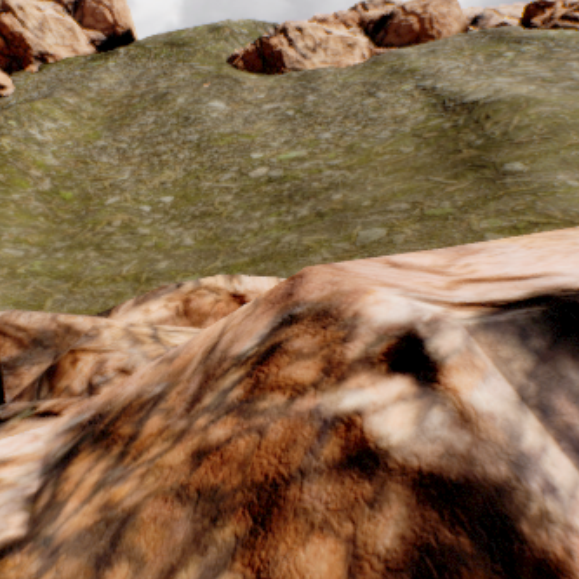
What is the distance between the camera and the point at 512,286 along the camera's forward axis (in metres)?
4.00

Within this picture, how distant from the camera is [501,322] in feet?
10.6

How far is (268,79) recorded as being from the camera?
183 ft

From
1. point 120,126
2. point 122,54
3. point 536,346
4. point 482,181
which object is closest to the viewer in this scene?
point 536,346

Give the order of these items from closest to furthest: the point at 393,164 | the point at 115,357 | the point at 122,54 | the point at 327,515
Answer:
the point at 327,515, the point at 115,357, the point at 393,164, the point at 122,54

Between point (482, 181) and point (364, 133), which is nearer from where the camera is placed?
point (482, 181)

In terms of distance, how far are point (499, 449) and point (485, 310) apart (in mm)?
886

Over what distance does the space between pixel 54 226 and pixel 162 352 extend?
21085mm

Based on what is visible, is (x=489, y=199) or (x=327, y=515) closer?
(x=327, y=515)

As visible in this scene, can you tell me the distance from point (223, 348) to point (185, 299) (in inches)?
438

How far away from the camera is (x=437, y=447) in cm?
272

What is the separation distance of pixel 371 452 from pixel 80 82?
68840mm

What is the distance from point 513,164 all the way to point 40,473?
2270cm

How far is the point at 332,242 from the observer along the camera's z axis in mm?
21866

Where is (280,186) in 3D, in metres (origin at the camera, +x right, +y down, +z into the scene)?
(-0.58, -5.62, 29.70)

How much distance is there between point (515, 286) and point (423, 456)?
5.77 feet

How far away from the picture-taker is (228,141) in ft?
127

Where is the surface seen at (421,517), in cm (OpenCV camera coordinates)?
(54, 94, 250)

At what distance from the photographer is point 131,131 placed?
4403cm

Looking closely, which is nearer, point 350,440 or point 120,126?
point 350,440

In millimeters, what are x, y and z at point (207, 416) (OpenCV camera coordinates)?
(-538, 795, 3582)

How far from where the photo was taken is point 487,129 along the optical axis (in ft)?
89.6

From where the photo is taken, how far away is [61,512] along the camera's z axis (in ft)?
12.0
